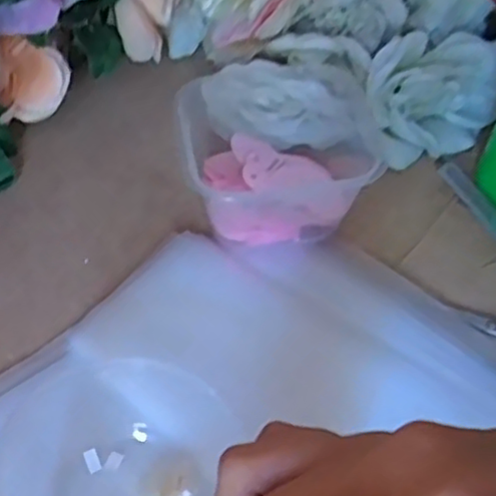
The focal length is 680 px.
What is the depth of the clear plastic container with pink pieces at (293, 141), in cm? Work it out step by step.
Endpoints: (182, 152), (379, 152)
Actual span ≈ 13.0 cm
Span in pixels = 379 − 182 = 197 px
Depth = focal length × actual span / span in pixels = 680 × 13.0 / 197 = 44.9 cm
